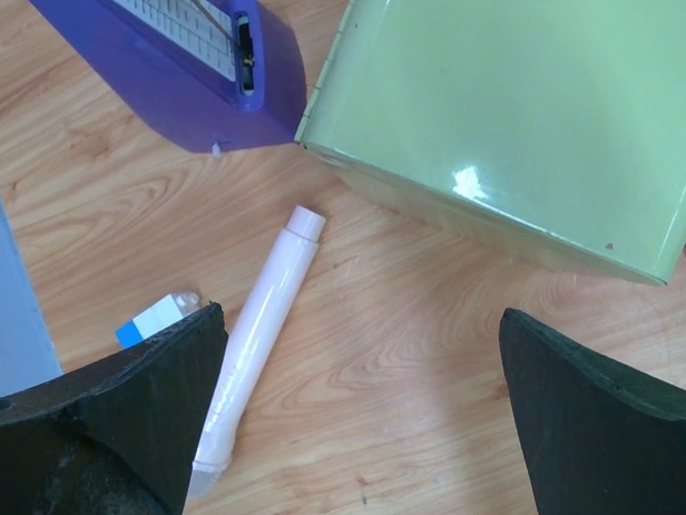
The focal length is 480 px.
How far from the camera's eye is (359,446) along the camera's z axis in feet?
1.224

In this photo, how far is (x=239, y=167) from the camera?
39.6 centimetres

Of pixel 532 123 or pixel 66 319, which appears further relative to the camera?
pixel 66 319

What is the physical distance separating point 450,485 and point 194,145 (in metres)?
0.327

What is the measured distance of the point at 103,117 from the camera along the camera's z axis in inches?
16.65

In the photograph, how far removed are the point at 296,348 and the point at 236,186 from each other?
0.139 m

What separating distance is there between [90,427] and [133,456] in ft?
0.058

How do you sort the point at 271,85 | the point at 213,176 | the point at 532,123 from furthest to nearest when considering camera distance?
the point at 213,176, the point at 271,85, the point at 532,123

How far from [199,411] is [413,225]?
10.33 inches

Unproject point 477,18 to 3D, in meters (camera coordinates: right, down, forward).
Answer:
(0.048, -0.086, 0.170)

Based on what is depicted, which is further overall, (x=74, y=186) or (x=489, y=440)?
(x=74, y=186)

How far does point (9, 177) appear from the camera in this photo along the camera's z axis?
0.442 meters

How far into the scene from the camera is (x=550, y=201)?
0.555 feet

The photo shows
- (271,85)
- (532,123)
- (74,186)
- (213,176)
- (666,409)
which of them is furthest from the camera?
(74,186)

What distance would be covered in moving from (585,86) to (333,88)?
0.090 meters

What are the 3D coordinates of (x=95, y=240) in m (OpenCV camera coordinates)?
(-0.213, -0.015, 0.424)

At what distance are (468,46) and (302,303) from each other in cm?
25.3

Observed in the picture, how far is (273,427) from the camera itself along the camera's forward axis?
0.388m

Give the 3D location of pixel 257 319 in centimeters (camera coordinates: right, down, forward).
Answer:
(-6.3, 4.6, 36.3)

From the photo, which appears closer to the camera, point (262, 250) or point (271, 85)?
point (271, 85)

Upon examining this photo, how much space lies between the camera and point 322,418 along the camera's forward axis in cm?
38.0

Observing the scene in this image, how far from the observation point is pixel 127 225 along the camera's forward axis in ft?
1.370

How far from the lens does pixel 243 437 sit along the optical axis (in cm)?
39.4
